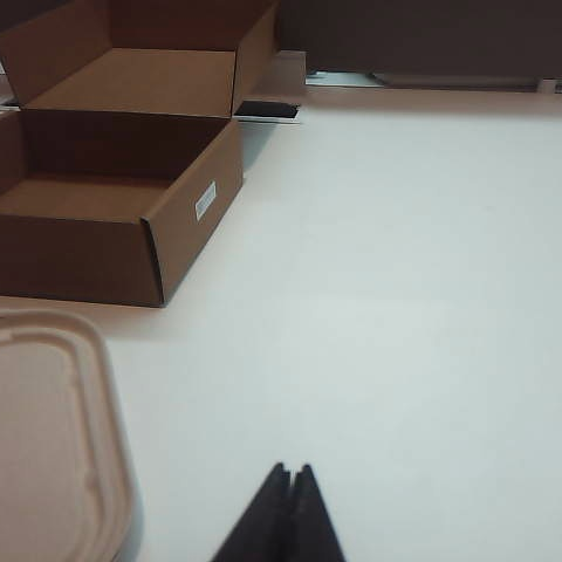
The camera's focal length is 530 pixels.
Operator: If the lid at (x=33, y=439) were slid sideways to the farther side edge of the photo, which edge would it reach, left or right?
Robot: Right.
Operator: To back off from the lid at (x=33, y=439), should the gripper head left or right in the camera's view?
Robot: Right.
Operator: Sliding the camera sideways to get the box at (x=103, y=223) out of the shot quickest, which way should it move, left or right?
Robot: Right.
